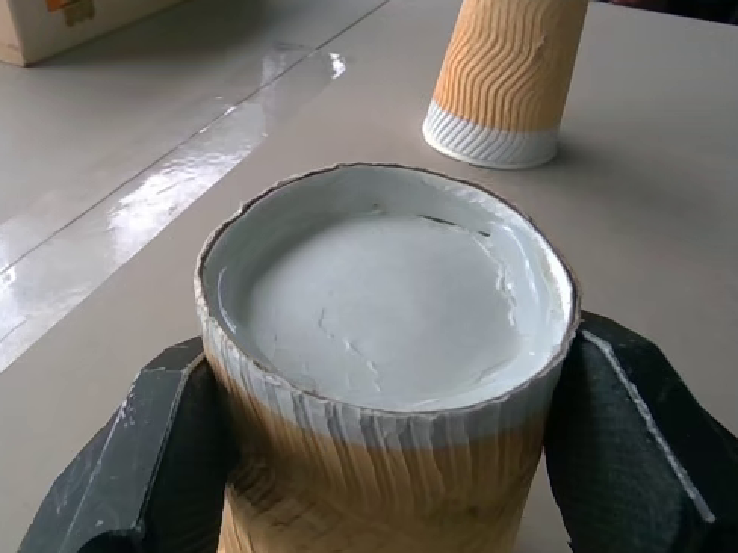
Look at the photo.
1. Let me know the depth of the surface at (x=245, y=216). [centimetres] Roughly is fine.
about 10 cm
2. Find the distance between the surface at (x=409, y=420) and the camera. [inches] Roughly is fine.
about 3 in
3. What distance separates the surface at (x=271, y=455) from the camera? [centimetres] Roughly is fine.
about 8 cm
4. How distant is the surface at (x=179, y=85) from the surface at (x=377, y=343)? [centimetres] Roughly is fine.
about 31 cm
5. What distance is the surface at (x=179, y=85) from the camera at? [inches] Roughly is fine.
about 14 in
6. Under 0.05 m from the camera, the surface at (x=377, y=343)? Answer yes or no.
no
